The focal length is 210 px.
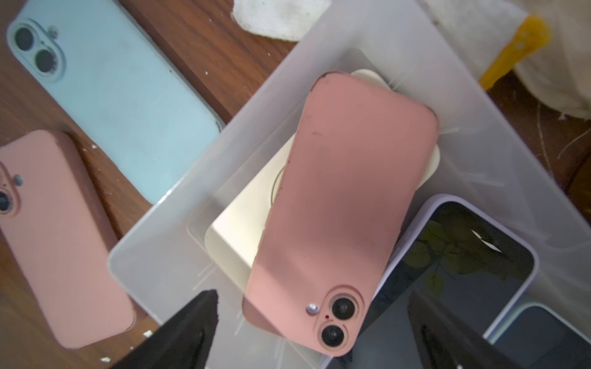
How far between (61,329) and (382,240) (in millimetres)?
256

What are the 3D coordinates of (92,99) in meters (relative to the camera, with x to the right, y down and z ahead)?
(-0.148, -0.057, 0.147)

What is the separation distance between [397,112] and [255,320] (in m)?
0.144

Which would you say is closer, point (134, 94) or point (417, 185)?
point (417, 185)

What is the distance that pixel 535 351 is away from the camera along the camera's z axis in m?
0.140

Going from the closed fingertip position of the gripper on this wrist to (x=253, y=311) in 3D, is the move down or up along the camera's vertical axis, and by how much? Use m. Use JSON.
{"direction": "down", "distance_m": 0.023}

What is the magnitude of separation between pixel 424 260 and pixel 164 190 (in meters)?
0.186

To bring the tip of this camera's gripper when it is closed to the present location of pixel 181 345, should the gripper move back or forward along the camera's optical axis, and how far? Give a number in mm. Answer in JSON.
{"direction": "back", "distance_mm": 21}

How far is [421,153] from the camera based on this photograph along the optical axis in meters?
0.118

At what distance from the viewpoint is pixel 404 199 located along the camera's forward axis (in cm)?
12.1

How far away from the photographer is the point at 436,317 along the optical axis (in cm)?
7.2

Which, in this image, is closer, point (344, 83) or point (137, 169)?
point (344, 83)

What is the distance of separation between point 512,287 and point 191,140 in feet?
0.766

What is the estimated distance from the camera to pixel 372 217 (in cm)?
12.2

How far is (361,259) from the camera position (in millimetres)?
123

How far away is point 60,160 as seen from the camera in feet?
0.512

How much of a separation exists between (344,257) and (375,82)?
10.5cm

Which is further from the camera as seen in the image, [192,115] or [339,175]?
[192,115]

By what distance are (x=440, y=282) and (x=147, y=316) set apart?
0.724 ft

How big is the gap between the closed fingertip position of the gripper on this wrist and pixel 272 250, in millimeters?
38

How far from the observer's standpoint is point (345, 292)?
12.5 cm

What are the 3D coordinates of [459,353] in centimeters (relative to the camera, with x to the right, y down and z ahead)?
(4.7, 4.6, 6.1)

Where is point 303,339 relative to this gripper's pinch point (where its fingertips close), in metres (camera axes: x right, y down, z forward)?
(0.001, 0.038, 0.032)

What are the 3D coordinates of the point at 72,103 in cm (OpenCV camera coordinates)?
(-16.3, -5.5, 14.8)

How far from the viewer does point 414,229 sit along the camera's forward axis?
0.458 ft
